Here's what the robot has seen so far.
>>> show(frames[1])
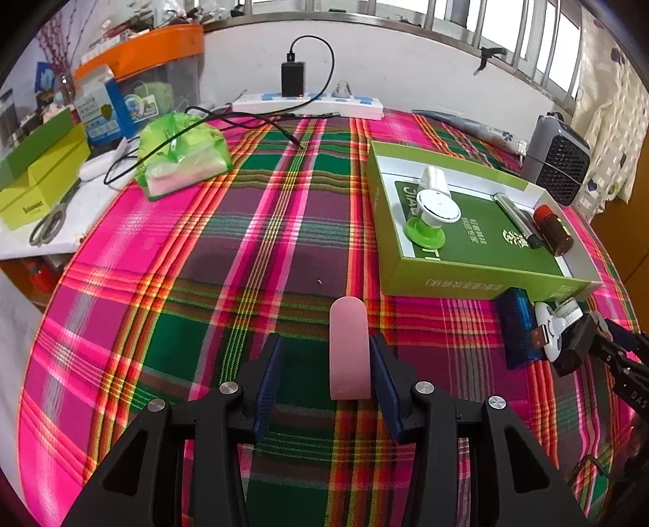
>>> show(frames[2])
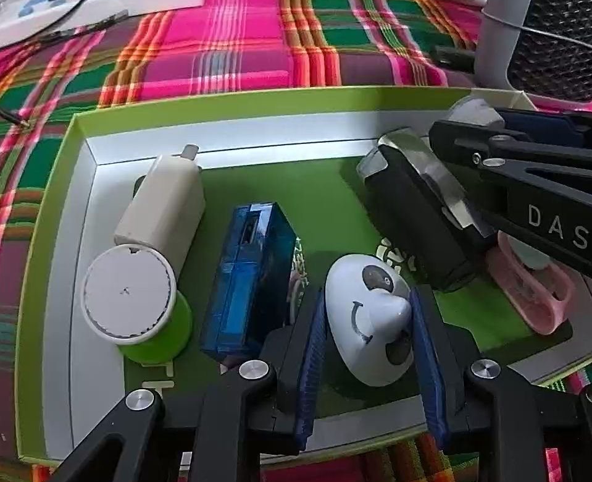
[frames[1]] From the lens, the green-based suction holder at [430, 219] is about 6.1 inches away.
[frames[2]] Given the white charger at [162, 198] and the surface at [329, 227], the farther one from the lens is the surface at [329, 227].
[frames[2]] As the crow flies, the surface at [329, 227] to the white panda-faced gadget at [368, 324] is 2.4 inches.
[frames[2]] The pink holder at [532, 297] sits 5.2 inches from the camera.
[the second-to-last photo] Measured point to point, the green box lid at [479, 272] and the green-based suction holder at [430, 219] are 2.0 inches apart.
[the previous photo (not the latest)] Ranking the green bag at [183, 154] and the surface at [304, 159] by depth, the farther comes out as the surface at [304, 159].
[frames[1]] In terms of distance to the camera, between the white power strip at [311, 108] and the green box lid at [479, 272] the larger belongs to the white power strip.
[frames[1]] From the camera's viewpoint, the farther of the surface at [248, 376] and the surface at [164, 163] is the surface at [164, 163].
